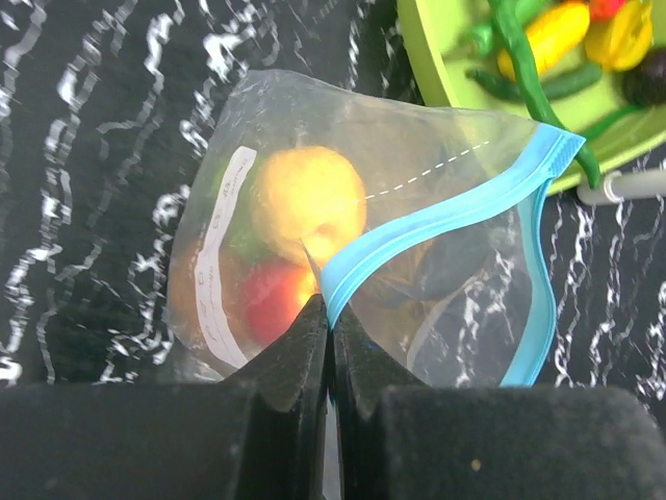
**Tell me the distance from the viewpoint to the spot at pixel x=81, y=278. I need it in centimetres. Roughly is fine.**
Somewhere near 38 centimetres.

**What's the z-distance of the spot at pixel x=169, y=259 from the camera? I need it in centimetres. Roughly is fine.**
It's about 40 centimetres away.

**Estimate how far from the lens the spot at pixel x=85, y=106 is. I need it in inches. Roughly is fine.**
Its depth is about 15 inches.

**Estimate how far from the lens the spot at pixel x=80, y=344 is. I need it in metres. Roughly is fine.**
The spot at pixel x=80, y=344 sits about 0.38 metres away.

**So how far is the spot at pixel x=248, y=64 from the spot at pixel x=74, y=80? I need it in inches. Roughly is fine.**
The distance is about 6 inches.

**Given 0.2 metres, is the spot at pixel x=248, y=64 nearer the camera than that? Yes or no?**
No.

